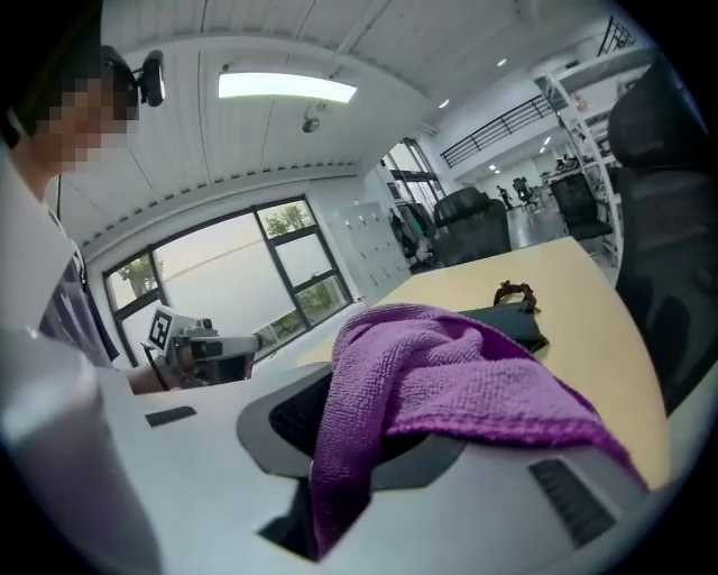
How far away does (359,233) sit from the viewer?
2.517 m

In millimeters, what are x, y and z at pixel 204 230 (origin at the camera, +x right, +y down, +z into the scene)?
(-2253, -777, 1953)

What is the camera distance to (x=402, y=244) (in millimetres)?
3355

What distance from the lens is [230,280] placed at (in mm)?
2115

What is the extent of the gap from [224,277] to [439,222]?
2669mm

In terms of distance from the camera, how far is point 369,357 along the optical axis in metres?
0.077

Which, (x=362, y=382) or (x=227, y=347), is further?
(x=227, y=347)

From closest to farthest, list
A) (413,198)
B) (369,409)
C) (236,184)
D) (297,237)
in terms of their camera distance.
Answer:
(369,409), (236,184), (297,237), (413,198)

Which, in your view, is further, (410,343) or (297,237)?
(297,237)

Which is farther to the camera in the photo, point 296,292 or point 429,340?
point 296,292

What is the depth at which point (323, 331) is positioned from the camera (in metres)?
2.520

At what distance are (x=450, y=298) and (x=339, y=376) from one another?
0.656 metres

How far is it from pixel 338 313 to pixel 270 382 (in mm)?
2816

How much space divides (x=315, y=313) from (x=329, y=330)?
0.401m

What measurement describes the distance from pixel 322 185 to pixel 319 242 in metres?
1.039

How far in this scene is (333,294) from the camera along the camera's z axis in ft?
9.794

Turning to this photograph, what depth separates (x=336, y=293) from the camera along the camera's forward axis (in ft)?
9.878

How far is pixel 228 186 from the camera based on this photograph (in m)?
1.852

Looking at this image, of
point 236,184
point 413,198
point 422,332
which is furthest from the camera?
point 413,198

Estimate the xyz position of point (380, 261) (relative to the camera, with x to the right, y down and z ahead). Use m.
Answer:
(0.380, -0.353, 2.661)

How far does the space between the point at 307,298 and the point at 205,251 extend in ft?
5.680

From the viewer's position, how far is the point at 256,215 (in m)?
2.391

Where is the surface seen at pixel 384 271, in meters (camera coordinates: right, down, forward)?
(0.434, -0.192, 2.668)
